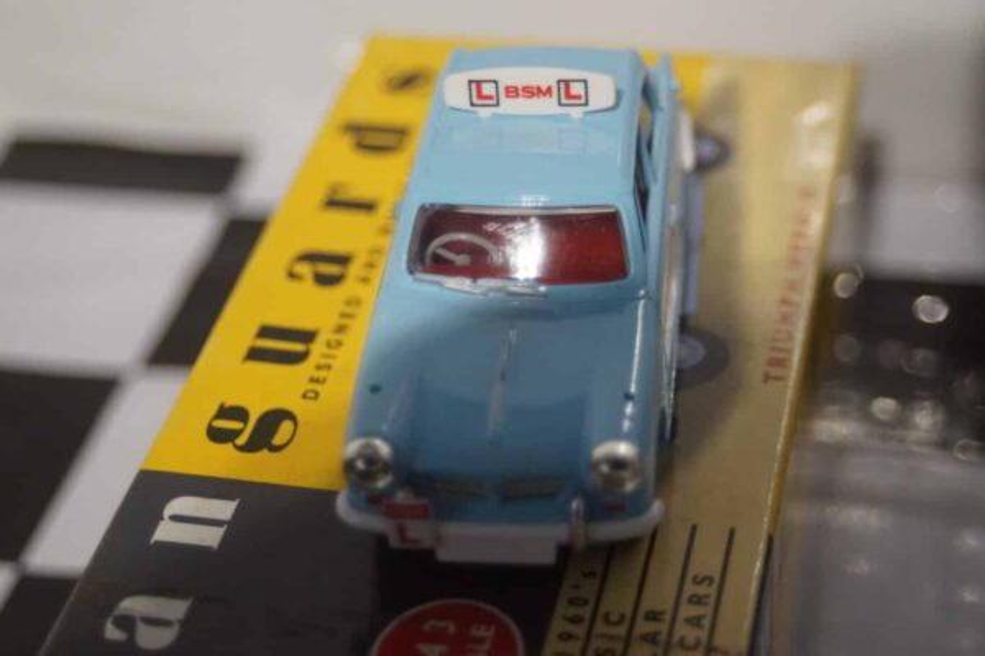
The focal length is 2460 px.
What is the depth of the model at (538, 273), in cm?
29.7
